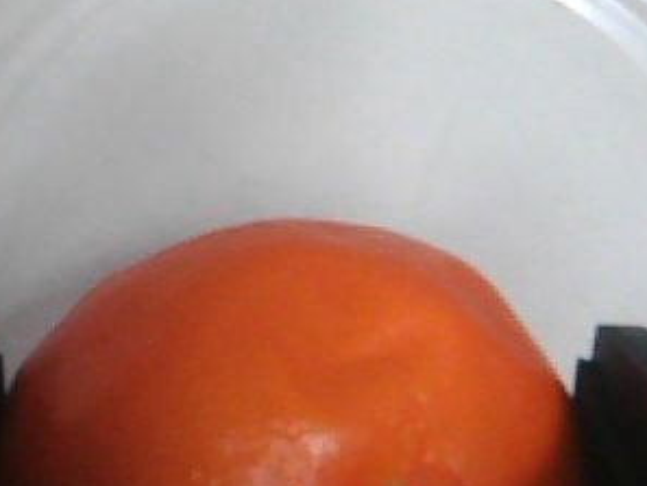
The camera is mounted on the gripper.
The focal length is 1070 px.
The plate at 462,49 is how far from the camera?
21.9 cm
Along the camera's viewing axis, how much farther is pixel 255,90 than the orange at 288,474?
11.7 cm
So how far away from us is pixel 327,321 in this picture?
9.9 cm
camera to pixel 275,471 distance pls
9.0 cm
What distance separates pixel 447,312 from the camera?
10.3 cm
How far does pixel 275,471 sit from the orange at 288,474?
0.1 cm
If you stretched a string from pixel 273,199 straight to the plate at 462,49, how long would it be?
5.3 cm
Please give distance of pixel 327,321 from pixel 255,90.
11.5 cm
